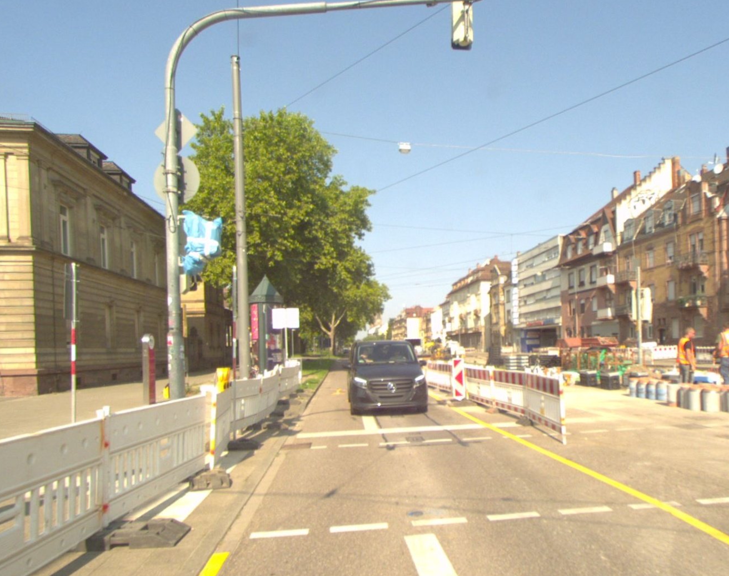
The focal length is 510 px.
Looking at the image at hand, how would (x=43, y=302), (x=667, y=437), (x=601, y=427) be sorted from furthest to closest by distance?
1. (x=43, y=302)
2. (x=601, y=427)
3. (x=667, y=437)

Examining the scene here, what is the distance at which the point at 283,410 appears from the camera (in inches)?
563

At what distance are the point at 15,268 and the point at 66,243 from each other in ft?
11.6

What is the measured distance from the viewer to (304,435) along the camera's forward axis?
10151 mm

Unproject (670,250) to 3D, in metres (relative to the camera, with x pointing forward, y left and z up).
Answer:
(43.71, -28.00, 3.32)

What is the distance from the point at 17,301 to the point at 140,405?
293 inches

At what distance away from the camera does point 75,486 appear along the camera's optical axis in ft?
12.9

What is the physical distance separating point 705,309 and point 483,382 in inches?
1385

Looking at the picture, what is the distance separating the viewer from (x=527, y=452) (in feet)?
25.1

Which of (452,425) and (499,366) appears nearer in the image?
(452,425)

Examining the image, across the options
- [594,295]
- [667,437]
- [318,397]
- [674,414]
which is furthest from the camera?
[594,295]

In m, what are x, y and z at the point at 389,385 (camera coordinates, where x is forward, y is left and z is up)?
(11.68, -0.68, -2.32)

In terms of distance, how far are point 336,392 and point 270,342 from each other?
5964 millimetres

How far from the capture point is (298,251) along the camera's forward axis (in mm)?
32210

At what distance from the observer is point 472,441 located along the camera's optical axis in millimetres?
8779

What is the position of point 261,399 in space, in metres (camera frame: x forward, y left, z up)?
(10.81, 2.09, -2.42)

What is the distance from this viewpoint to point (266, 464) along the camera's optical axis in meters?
7.72

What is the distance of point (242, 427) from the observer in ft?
31.2

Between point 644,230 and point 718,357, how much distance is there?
43223 mm

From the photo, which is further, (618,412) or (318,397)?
(318,397)

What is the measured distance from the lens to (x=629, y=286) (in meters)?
49.5

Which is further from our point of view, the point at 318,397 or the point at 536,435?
the point at 318,397

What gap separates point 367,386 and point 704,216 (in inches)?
1557
